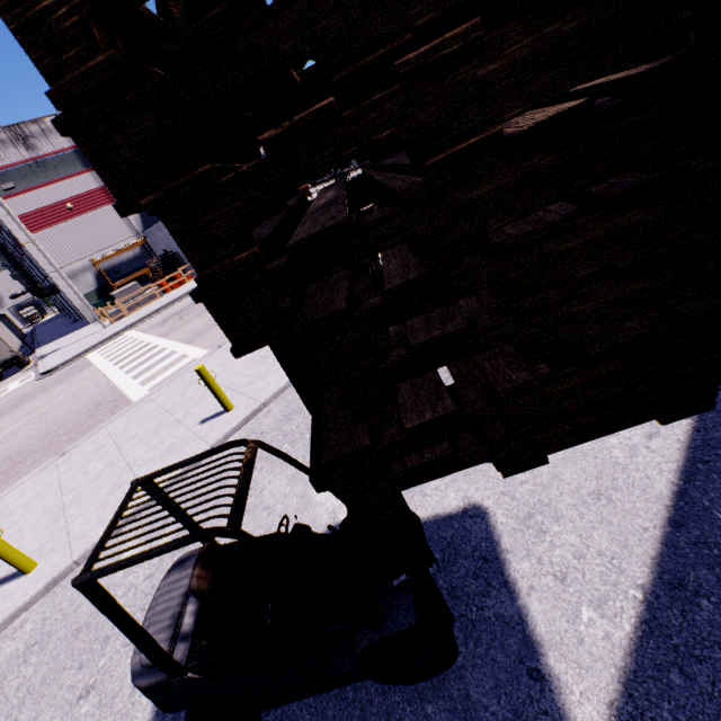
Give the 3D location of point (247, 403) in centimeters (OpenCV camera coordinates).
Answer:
(-248, 95, 790)

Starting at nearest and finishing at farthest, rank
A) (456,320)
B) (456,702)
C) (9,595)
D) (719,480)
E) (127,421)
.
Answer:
(456,320), (456,702), (719,480), (9,595), (127,421)

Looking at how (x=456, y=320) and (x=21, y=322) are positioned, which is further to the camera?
(x=21, y=322)

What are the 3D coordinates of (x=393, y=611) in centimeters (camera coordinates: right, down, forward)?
(25, 188, 271)

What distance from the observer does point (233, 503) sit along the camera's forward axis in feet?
7.48

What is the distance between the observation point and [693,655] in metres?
2.52

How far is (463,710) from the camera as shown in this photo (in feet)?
8.96

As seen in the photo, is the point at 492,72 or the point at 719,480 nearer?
the point at 492,72

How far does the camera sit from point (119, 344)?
67.8ft

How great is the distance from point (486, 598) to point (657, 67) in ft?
12.4

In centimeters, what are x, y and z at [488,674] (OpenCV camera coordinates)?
(101, 248, 285)

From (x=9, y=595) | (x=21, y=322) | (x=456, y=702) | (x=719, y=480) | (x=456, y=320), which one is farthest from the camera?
(x=21, y=322)

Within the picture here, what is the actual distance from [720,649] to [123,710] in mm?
5312

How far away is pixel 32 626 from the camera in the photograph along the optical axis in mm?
5137

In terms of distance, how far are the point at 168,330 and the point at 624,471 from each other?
1971cm

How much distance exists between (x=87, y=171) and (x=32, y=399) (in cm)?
2351

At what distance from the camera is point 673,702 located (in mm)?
2379

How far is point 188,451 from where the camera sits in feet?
23.6

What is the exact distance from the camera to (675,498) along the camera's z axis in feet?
11.0

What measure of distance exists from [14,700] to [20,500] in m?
5.51

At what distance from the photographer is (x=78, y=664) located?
14.3ft

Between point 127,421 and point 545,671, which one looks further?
point 127,421

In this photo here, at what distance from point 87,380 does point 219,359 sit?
392 inches
